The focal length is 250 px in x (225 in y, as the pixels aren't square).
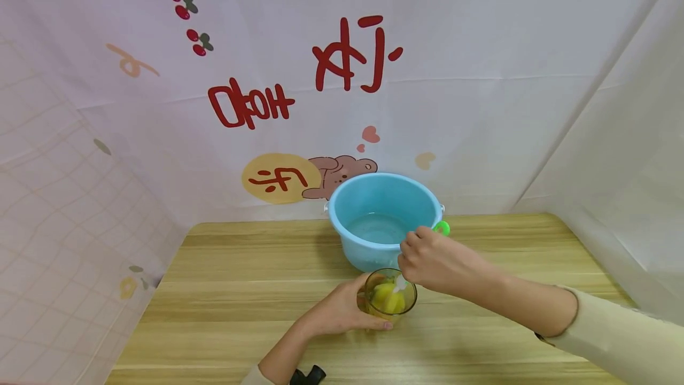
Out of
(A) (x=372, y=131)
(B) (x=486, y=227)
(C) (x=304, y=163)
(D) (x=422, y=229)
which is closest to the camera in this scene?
(D) (x=422, y=229)

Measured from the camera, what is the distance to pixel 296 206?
660 mm

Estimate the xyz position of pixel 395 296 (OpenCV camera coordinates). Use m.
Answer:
(0.090, 0.193, 0.417)

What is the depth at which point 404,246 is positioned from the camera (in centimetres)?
34.6

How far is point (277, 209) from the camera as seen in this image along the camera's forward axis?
25.58 inches

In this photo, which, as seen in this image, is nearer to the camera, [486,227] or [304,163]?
[304,163]

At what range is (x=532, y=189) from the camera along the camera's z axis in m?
0.618

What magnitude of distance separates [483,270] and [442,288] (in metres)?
0.054

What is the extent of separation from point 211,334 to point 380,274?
1.141ft

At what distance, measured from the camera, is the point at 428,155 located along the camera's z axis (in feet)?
1.791

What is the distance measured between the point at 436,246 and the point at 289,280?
0.387 meters

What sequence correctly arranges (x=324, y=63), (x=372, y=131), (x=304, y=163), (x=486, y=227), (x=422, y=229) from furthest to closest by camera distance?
(x=486, y=227), (x=304, y=163), (x=372, y=131), (x=324, y=63), (x=422, y=229)

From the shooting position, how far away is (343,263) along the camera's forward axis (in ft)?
1.956

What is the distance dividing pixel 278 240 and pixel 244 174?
0.206 meters

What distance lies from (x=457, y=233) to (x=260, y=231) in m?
0.516

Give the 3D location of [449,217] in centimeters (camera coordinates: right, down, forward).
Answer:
(30.7, 8.2, 70.7)

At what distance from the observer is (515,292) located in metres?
0.267

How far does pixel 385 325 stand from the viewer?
0.391 metres

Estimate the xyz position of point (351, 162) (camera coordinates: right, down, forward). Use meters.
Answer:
(0.023, -0.073, 0.571)

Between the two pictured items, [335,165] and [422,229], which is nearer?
[422,229]

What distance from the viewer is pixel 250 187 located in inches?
23.19

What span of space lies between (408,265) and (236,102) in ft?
1.289
